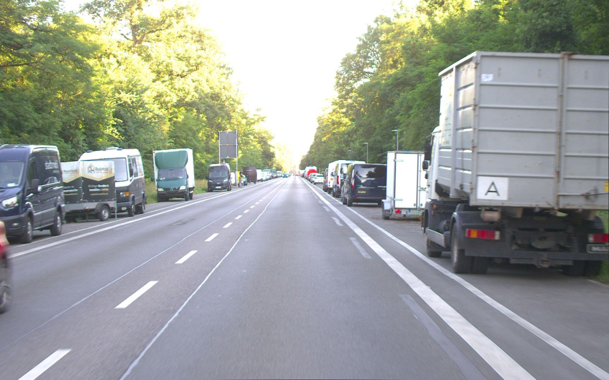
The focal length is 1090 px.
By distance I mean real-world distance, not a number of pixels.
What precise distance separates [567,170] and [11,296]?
23.9 feet

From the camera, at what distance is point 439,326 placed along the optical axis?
36.0 ft

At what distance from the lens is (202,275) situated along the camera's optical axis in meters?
16.2

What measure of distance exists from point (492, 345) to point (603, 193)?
17.2 feet

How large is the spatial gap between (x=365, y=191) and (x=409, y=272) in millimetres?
32333

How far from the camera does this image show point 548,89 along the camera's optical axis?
47.2 feet

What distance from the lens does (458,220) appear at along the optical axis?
19.4 m

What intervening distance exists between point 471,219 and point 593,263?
1.91 metres

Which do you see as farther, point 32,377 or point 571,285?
point 571,285

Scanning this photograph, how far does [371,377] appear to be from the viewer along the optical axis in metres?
8.29

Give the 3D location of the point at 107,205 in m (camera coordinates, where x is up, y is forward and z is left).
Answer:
(-0.70, 38.56, 6.94)

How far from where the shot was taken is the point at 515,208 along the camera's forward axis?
14442 millimetres

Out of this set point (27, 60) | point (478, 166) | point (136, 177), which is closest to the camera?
point (478, 166)

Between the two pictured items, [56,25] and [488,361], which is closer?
[488,361]

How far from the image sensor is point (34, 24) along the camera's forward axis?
48152mm

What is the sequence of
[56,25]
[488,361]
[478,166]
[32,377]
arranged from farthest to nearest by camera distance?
[56,25] > [478,166] > [488,361] > [32,377]

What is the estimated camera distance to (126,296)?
538 inches

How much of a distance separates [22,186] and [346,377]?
18.9 m

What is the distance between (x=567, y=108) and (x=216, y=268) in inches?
248

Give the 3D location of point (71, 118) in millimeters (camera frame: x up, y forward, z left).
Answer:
(3663, 59564, 12665)

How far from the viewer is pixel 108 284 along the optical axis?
50.6 feet

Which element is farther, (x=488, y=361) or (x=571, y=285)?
(x=571, y=285)

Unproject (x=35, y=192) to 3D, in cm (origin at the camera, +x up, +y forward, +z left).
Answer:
(-16, 2561, 630)
